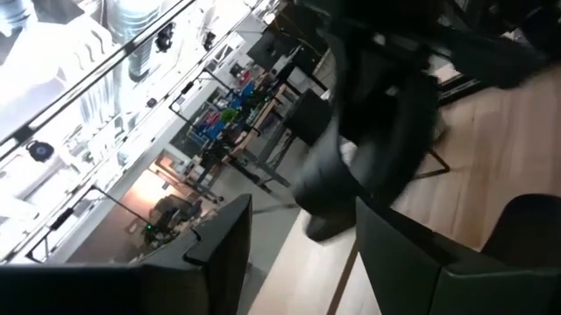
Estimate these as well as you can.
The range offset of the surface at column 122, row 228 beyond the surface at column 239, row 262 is 339 cm.
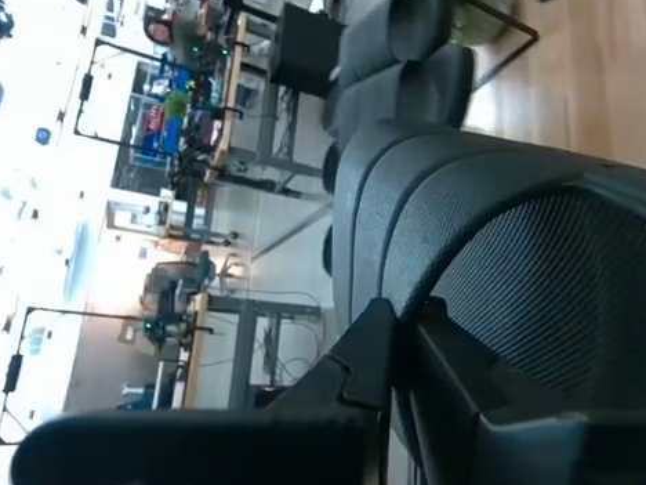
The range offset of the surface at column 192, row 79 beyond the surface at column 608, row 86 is 323 cm.
